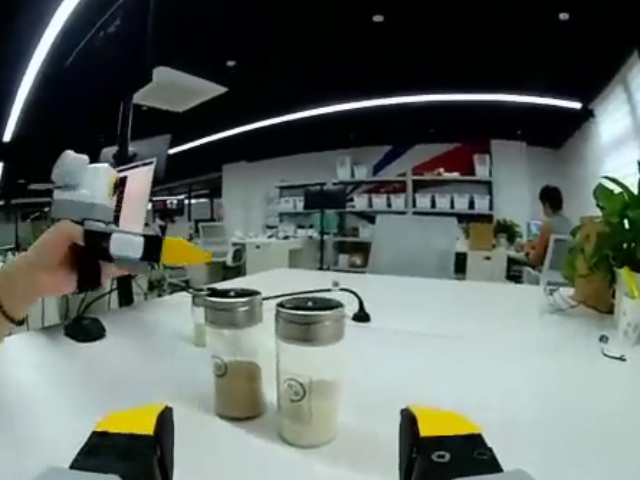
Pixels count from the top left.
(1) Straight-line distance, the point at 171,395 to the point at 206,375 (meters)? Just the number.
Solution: 0.060
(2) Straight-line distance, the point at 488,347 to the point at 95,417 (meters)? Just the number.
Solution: 0.545
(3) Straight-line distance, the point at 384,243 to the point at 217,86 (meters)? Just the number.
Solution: 2.578
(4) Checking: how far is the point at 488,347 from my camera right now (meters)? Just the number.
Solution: 0.416
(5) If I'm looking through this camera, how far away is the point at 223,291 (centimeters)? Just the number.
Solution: 27.4
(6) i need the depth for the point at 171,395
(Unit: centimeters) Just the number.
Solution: 27.5
